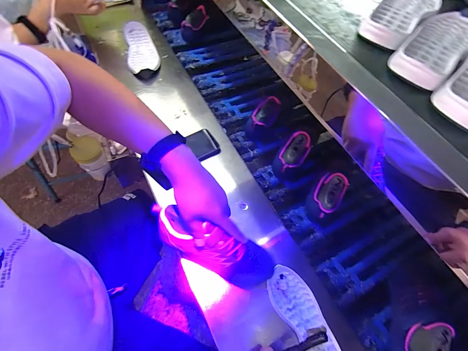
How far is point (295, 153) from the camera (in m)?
0.62
